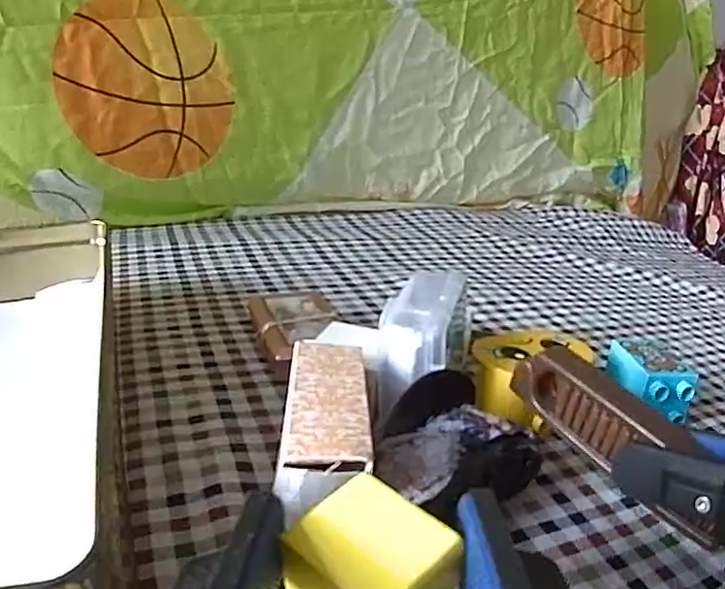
point x=276, y=159 distance from viewpoint = 519 mm.
point x=561, y=502 distance from viewpoint = 203 mm.
point x=165, y=532 distance from viewpoint = 172 mm.
point x=495, y=130 distance from viewpoint = 619 mm.
point x=331, y=288 distance from viewpoint = 398 mm.
point x=93, y=64 distance from viewpoint = 411 mm.
